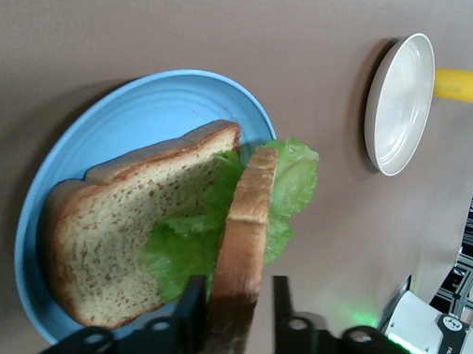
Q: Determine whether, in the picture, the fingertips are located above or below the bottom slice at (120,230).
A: below
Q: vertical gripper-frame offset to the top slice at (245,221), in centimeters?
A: up 3.4
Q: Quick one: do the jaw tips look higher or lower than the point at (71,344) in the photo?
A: higher
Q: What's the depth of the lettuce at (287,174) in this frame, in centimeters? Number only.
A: 27.0
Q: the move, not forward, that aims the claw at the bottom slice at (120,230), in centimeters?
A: left 7.6, up 1.4
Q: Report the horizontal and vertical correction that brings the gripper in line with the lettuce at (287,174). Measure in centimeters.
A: right 2.9, up 4.2
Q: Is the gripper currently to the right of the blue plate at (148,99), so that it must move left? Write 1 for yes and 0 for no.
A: 1
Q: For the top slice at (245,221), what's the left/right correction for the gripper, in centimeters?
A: right 0.3
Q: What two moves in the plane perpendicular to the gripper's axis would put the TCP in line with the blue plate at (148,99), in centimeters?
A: left 6.1, up 9.4
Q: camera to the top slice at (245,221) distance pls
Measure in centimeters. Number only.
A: 16.3
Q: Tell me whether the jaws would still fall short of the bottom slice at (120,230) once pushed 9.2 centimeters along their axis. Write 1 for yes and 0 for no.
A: 0
